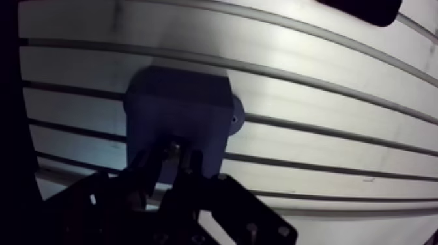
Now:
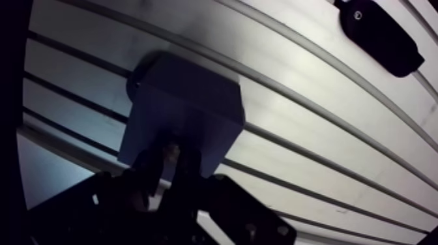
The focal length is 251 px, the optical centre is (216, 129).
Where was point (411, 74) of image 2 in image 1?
[396, 20]
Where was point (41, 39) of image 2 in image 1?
[35, 85]
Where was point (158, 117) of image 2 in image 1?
[148, 126]
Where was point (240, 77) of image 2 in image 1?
[228, 71]
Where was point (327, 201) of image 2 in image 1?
[351, 172]
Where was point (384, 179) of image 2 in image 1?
[403, 136]
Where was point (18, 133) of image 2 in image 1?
[37, 177]
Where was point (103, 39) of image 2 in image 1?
[89, 70]
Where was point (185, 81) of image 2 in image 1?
[167, 87]
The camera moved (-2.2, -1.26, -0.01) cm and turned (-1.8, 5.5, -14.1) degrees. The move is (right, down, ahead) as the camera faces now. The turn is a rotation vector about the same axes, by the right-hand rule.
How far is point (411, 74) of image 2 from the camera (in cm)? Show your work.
In image 1: (396, 20)
Lens distortion: too large to triangulate
Depth ≈ 21.0 cm
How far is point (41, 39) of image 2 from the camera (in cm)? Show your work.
In image 1: (35, 85)
Lens distortion: too large to triangulate
Depth ≈ 20.8 cm
